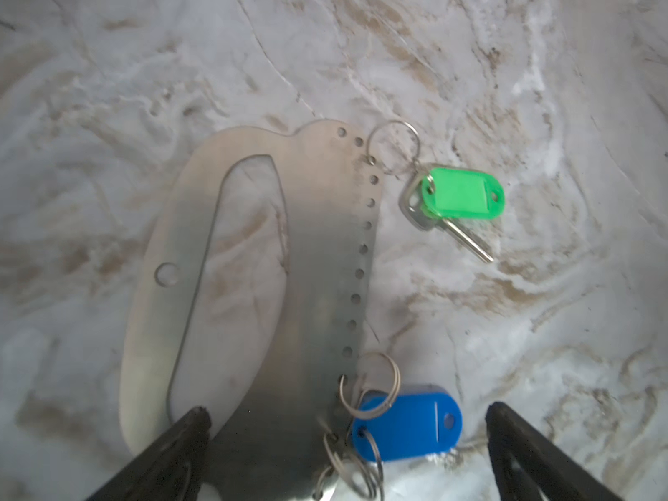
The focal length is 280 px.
how far is the green key near (460, 193) away from the gripper tips
Answer in a sentence. -> Distance is 4.2 in.
